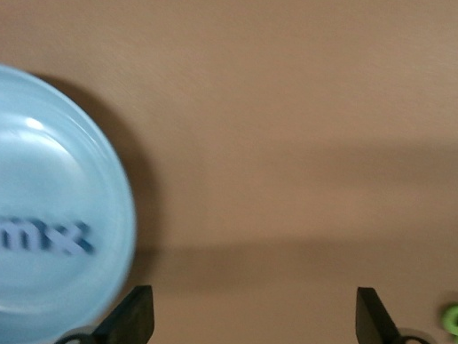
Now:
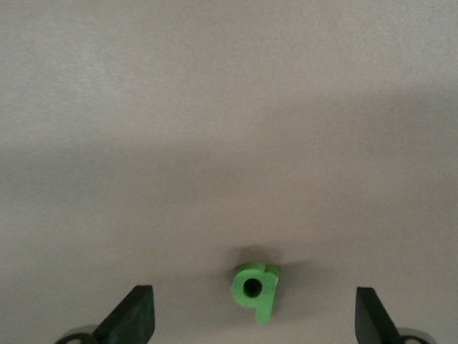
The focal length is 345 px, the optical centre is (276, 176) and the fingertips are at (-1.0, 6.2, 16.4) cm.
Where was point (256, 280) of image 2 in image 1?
out of view
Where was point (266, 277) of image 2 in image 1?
out of view
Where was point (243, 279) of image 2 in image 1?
[455, 314]
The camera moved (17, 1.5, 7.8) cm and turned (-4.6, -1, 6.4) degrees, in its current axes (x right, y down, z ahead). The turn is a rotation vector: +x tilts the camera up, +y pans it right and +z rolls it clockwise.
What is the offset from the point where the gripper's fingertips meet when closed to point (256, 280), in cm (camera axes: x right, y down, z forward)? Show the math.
Same point in image 1: out of view, so can't triangulate
Depth: about 19.0 cm
Right of the camera = (x - centre x) * depth / focal length = (256 - 276) * 19.0 / 345 = -1.1 cm
Down from the camera = (y - centre y) * depth / focal length = (280 - 176) * 19.0 / 345 = 5.7 cm
From the fingertips = (right, down, depth) - fingertips = (-1.1, 5.7, 19.0) - (-1.0, 6.2, 16.4) = (-0.1, -0.5, 2.6) cm
If I closed now, would that point be between the fingertips? no
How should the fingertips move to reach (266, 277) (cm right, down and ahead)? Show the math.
Same point in image 1: out of view, so can't triangulate
Depth: about 18.2 cm
Right of the camera = (x - centre x) * depth / focal length = (266 - 276) * 18.2 / 345 = -0.5 cm
Down from the camera = (y - centre y) * depth / focal length = (277 - 176) * 18.2 / 345 = 5.3 cm
From the fingertips = (right, down, depth) - fingertips = (-0.5, 5.3, 18.2) - (-1.0, 6.2, 16.4) = (0.5, -0.9, 1.8) cm
If I closed now, would that point be between the fingertips? no
